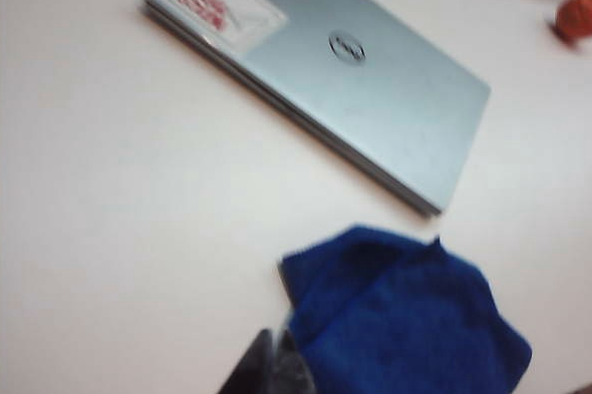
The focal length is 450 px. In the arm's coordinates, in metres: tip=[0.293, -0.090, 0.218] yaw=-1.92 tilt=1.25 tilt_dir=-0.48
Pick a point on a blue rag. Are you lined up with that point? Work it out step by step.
Blue rag: pixel (403, 328)
Going straight down, the gripper lands: below the picture
Offset right in the picture ≈ 0.144 m
Offset up in the picture ≈ 0.091 m
Picture right, in the arm's axes = (cos(yaw), sin(yaw)) = (cos(-1.92), sin(-1.92)) = (-0.342, -0.940)
Picture up, in the arm's axes = (-sin(yaw), cos(yaw)) = (0.940, -0.342)
Move = offset right · picture right + offset up · picture up = 0.144 · (-0.342, -0.940) + 0.091 · (0.940, -0.342) = (0.036, -0.166) m
Target = tip + move = (0.293, -0.090) + (0.036, -0.166) = (0.329, -0.256) m
Length of the move = √(0.036² + (-0.166)²) = 0.170 m
Lined up (within 0.02 m)? 0.170 ≥ 0.02, so no
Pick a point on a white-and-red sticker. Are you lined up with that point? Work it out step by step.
White-and-red sticker: pixel (222, 6)
Going straight down, the gripper lands: below the picture
Offset right in the picture ≈ -0.033 m
Offset up in the picture ≈ 0.351 m
Picture right, in the arm's axes = (cos(yaw), sin(yaw)) = (cos(-1.92), sin(-1.92)) = (-0.342, -0.940)
Picture up, in the arm's axes = (-sin(yaw), cos(yaw)) = (0.940, -0.342)
Move = offset right · picture right + offset up · picture up = -0.033 · (-0.342, -0.940) + 0.351 · (0.940, -0.342) = (0.341, -0.089) m
Target = tip + move = (0.293, -0.090) + (0.341, -0.089) = (0.634, -0.179) m
Length of the move = √(0.341² + (-0.089)²) = 0.352 m
Lined up (within 0.02 m)? 0.352 ≥ 0.02, so no
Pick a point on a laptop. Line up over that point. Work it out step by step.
Laptop: pixel (331, 64)
Going straight down, the gripper lands: below the picture
Offset right in the picture ≈ 0.079 m
Offset up in the picture ≈ 0.329 m
Picture right, in the arm's axes = (cos(yaw), sin(yaw)) = (cos(-1.92), sin(-1.92)) = (-0.342, -0.940)
Picture up, in the arm's axes = (-sin(yaw), cos(yaw)) = (0.940, -0.342)
Move = offset right · picture right + offset up · picture up = 0.079 · (-0.342, -0.940) + 0.329 · (0.940, -0.342) = (0.282, -0.187) m
Target = tip + move = (0.293, -0.090) + (0.282, -0.187) = (0.575, -0.277) m
Length of the move = √(0.282² + (-0.187)²) = 0.338 m
Lined up to begin with (within 0.02 m)? 0.338 ≥ 0.02, so no
